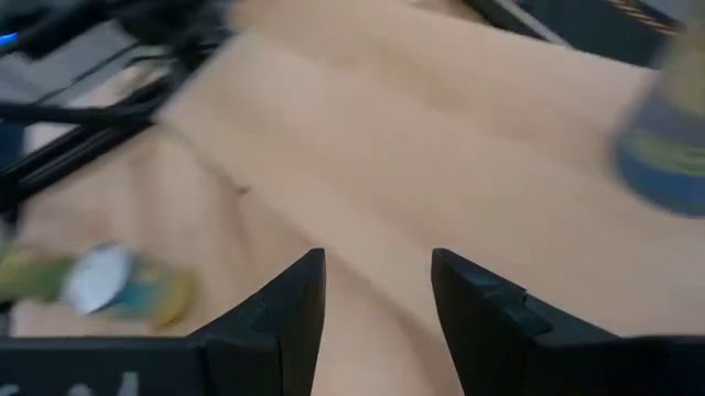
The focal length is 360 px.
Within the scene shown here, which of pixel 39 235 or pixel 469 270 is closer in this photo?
pixel 469 270

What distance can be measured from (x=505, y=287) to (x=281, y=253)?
334 millimetres

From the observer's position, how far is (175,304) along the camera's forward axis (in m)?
0.37

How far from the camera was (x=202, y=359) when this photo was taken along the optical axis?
3.4 centimetres

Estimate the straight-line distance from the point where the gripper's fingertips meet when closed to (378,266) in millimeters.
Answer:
96

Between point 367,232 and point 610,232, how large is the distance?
12.6 centimetres

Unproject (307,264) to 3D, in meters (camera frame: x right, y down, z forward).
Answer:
(-0.010, 0.016, 0.091)

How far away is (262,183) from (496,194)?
154mm

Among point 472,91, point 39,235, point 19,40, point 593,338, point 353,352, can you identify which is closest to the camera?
point 593,338

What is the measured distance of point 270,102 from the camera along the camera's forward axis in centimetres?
28.8

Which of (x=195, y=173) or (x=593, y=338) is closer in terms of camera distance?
(x=593, y=338)

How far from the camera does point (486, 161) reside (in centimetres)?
21.1

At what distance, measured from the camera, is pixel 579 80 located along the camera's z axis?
0.22 meters

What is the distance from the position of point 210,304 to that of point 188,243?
8.9 cm

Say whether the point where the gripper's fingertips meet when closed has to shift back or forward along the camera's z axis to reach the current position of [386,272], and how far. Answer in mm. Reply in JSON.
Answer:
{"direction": "forward", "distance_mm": 91}

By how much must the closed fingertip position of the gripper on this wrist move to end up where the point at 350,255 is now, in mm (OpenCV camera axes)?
(-9, 14, 102)

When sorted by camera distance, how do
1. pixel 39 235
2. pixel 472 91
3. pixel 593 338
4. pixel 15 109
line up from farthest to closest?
1. pixel 39 235
2. pixel 15 109
3. pixel 472 91
4. pixel 593 338

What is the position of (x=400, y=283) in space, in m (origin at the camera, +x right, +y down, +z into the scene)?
(0.029, 0.045, 0.195)

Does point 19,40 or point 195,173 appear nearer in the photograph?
point 195,173

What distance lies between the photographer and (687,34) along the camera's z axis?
0.12 m

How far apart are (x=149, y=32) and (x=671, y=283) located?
1.891 feet

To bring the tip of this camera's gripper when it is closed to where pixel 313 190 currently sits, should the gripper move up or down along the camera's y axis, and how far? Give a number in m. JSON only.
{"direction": "up", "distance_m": 0.026}

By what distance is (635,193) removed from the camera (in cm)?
18.0

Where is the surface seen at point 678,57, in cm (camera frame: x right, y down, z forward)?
(12.1, -5.3, 12.9)

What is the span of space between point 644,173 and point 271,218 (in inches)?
13.42

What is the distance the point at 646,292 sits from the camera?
0.529 feet

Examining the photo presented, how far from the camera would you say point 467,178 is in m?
0.21
